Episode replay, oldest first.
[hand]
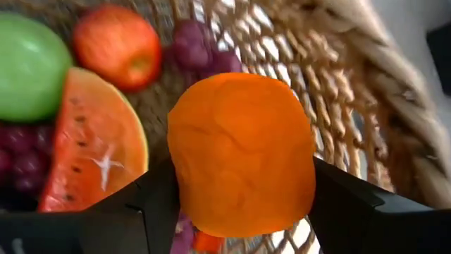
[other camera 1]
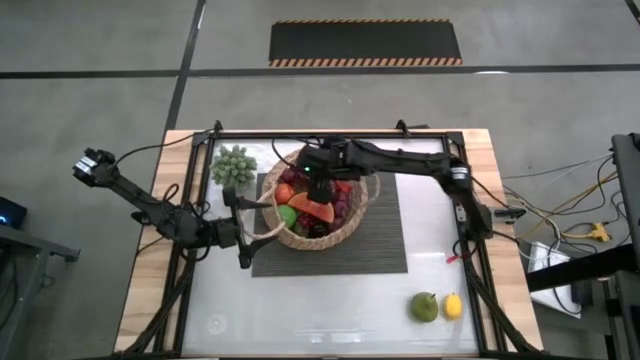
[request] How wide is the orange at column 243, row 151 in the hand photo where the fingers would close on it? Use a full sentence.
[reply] The real width of the orange at column 243, row 151 in the hand photo is roughly 54 mm.
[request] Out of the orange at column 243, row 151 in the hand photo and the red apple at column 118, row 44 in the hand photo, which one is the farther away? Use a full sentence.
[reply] For the orange at column 243, row 151 in the hand photo versus the red apple at column 118, row 44 in the hand photo, the deeper object is the red apple.
